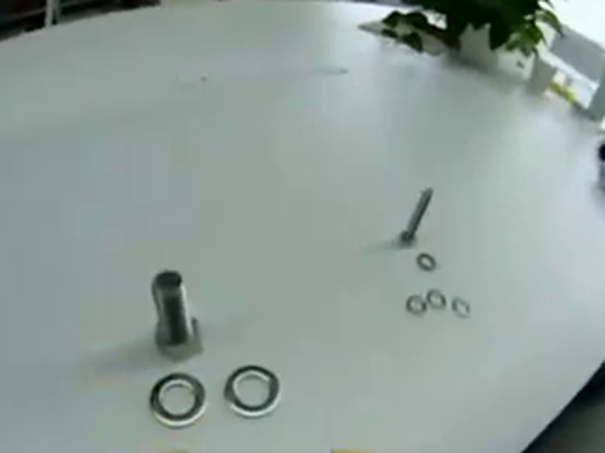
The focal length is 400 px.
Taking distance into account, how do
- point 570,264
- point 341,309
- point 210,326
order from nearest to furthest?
point 210,326, point 341,309, point 570,264

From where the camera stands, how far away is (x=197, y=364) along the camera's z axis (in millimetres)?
236

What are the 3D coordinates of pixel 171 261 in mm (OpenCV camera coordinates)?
(-101, 26, 294)

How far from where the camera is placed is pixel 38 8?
3.294 m

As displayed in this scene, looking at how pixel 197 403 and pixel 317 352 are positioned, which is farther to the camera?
pixel 317 352

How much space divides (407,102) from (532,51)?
1.809 ft

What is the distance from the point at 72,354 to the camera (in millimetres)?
222

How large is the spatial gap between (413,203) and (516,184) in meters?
0.195

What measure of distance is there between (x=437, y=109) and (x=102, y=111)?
0.490m

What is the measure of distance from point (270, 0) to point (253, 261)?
1005 millimetres

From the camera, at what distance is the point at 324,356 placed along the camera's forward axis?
0.839 ft

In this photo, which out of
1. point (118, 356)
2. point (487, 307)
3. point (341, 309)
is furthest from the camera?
point (487, 307)

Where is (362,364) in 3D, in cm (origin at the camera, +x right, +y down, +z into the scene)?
(4.2, 9.2, 25.6)

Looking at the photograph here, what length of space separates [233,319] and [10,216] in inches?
9.57

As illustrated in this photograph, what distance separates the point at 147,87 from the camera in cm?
51.0

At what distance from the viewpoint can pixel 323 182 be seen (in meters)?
0.394

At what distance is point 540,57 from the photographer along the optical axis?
82.1 centimetres

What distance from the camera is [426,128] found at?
1.746 ft

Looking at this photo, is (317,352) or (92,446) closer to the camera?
(92,446)

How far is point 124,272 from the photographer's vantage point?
0.278 meters

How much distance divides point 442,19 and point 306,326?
2.733 feet

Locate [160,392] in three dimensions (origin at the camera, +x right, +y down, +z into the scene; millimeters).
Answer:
(-87, 101, 217)

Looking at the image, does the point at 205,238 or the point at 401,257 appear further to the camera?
the point at 401,257
